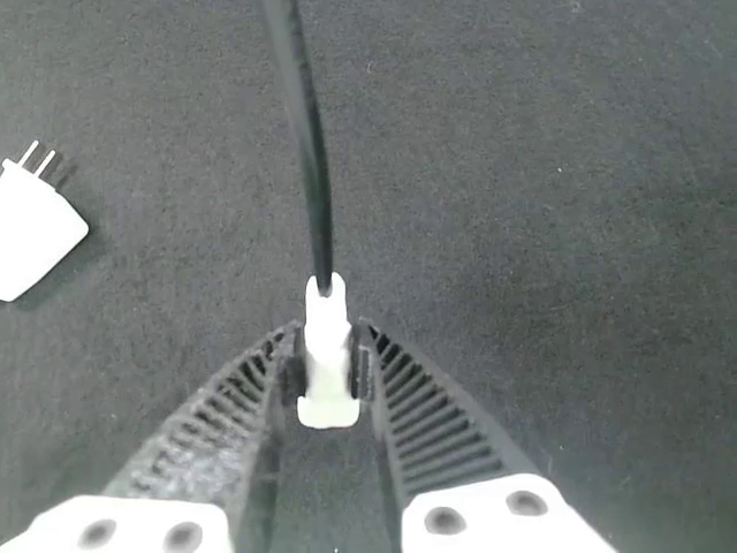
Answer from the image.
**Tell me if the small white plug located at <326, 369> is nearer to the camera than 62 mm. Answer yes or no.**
no

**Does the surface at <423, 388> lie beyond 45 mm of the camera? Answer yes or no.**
yes

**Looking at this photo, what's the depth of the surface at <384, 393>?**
approx. 106 mm

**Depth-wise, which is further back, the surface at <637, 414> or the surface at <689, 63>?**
the surface at <689, 63>

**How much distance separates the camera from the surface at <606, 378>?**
approx. 184 mm

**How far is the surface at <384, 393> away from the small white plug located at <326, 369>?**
approx. 25 mm

